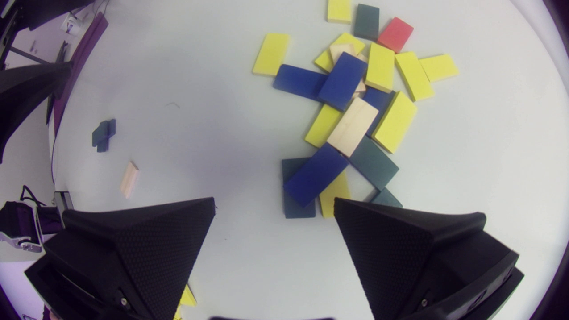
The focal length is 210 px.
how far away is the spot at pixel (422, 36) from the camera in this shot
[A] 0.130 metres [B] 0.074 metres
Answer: [A]
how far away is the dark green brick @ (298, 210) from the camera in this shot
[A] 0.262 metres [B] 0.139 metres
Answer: [B]
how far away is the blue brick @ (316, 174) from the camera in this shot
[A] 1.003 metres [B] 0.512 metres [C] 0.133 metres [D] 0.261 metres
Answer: [C]
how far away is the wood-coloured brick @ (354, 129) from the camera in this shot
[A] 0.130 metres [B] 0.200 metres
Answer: [A]
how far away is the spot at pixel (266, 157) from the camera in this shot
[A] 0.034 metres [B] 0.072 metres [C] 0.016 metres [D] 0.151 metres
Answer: [D]
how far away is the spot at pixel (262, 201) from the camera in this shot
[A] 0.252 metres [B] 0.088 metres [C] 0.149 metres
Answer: [C]
